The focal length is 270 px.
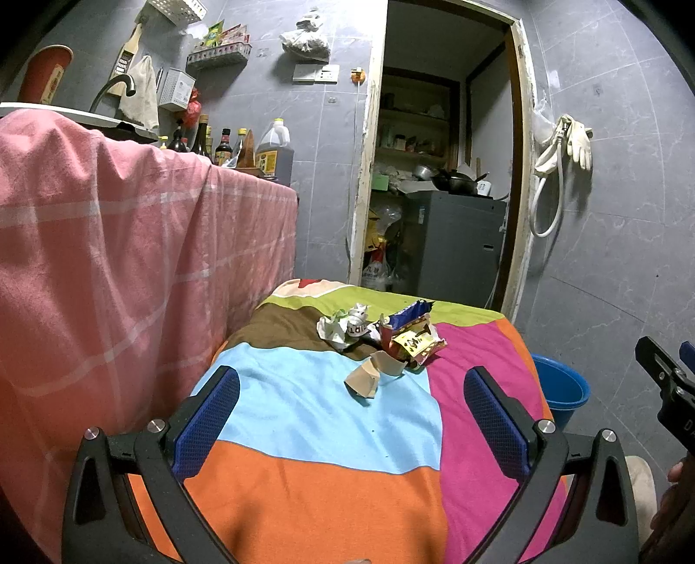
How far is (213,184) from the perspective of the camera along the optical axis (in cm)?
28.3

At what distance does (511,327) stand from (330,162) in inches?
30.55

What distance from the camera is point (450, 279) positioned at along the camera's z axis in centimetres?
136.0

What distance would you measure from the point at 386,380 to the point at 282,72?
1.089 metres

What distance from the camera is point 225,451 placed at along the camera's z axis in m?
0.167

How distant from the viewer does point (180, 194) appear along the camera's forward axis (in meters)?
0.221

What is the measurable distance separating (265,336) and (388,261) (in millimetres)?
1636

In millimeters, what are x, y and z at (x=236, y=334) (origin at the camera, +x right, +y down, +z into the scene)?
(-156, 59, 346)

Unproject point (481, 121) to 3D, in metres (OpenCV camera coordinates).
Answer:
(0.996, -1.287, 1.520)

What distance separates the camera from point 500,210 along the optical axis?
4.157 ft

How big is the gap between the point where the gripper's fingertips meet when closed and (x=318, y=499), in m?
0.113

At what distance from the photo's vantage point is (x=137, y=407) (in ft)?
0.604

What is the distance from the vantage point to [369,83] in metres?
0.768

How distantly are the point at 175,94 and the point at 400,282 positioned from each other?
5.217ft

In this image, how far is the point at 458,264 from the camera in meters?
1.339

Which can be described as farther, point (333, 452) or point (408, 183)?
point (408, 183)

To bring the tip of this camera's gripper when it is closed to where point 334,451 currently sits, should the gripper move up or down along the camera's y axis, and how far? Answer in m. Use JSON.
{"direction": "down", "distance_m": 0.095}

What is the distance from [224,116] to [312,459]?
1.111 metres

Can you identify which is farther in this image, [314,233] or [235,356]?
[314,233]

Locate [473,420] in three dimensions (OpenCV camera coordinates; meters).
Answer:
(0.125, 0.128, 0.224)

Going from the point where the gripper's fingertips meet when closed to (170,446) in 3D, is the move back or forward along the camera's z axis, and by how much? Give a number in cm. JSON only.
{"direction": "back", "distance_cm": 7.5}

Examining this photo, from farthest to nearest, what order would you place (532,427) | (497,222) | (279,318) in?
(497,222) → (279,318) → (532,427)

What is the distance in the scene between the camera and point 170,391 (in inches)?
10.39

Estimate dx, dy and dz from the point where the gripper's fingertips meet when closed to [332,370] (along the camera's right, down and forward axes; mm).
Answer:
(-18, 54, 164)

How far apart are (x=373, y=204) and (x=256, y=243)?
66.85 inches

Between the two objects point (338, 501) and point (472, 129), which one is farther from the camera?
point (472, 129)

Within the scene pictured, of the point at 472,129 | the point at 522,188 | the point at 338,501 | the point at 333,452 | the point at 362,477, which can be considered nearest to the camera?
the point at 338,501
